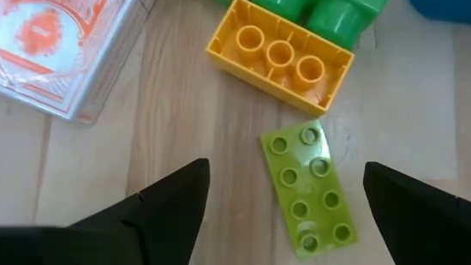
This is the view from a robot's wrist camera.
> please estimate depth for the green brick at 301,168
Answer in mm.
Its depth is about 139 millimeters.
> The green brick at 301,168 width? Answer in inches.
1.2 inches, roughly.
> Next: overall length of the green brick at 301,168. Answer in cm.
I'd say 6.2 centimeters.
